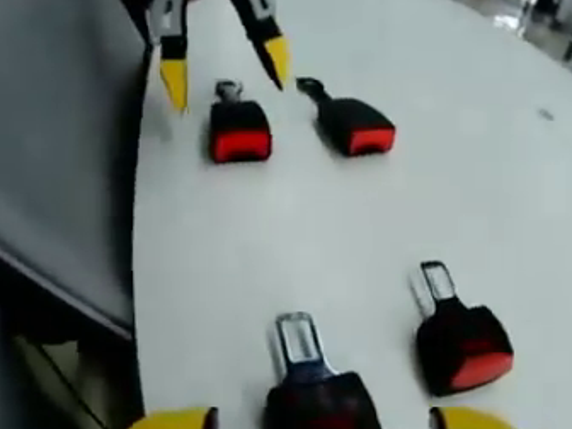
Question: Roughly how far is the spot at column 547, row 293 from the spot at column 322, row 266 in the actual scene? Tell me briefly.
Answer: It's about 18.6 centimetres.

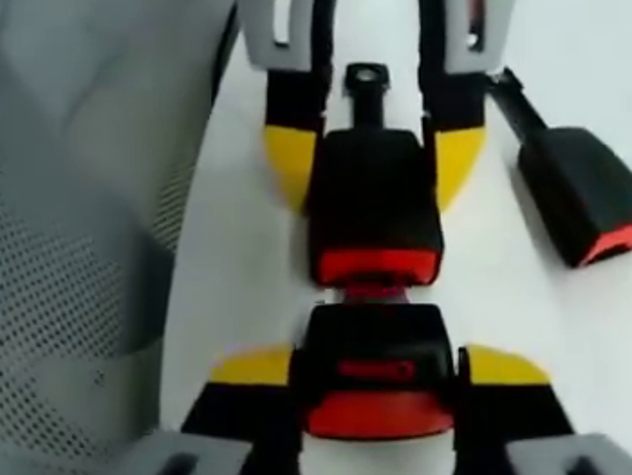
Question: Roughly how far is the spot at column 277, row 273 from the spot at column 260, row 307 in the actual scene? Tell me briefly.
Answer: It's about 1.7 centimetres.

